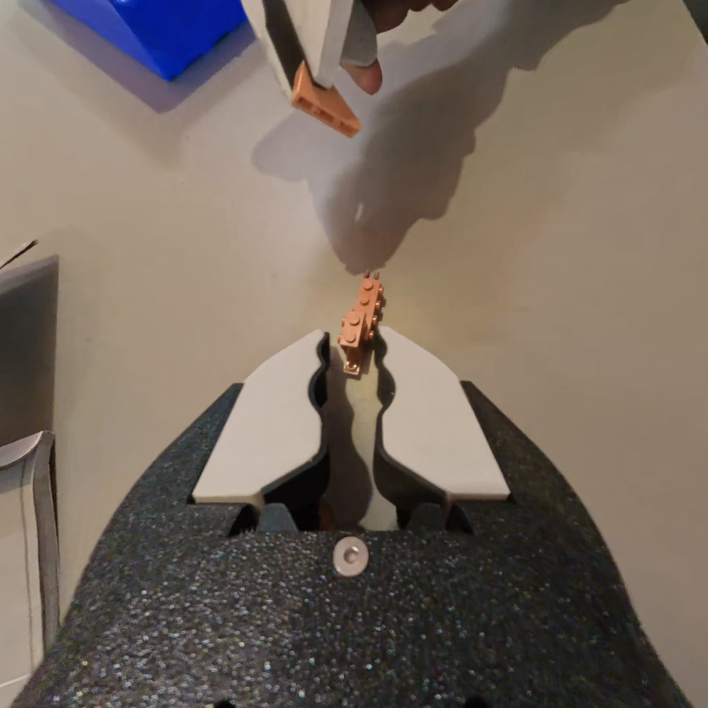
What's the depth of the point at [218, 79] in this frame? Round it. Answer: 23 cm
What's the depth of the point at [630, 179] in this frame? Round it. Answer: 16 cm
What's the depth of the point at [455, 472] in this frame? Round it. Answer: 7 cm
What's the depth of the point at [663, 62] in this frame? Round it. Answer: 18 cm
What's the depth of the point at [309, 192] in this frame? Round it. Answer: 19 cm
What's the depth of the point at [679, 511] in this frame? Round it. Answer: 12 cm
